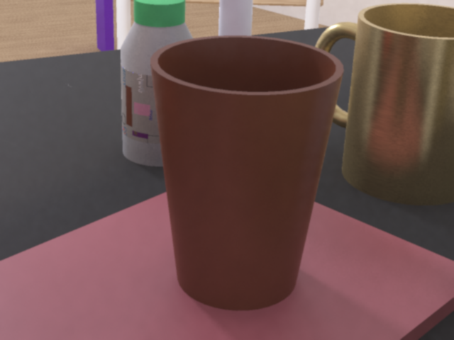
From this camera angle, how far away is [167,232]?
1.311ft

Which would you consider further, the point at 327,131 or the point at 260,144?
the point at 327,131

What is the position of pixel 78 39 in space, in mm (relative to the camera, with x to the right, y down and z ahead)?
(-636, -560, 3454)

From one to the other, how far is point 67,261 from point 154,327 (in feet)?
0.215

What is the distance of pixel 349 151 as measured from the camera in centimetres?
47.3

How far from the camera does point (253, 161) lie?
30.3 cm

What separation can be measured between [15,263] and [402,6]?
26.9 centimetres

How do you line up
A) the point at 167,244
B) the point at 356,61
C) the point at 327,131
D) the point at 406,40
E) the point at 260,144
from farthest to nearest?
the point at 356,61 → the point at 406,40 → the point at 167,244 → the point at 327,131 → the point at 260,144

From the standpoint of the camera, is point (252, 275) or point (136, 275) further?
point (136, 275)

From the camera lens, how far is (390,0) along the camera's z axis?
3.518 metres

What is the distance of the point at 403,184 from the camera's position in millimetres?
450

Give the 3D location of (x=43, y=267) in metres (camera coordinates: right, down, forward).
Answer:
(-0.083, 0.044, 0.367)

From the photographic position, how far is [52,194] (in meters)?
0.451

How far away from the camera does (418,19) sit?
19.08 inches

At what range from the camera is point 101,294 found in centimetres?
34.9

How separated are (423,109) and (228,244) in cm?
16.1

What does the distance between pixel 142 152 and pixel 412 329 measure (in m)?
0.213
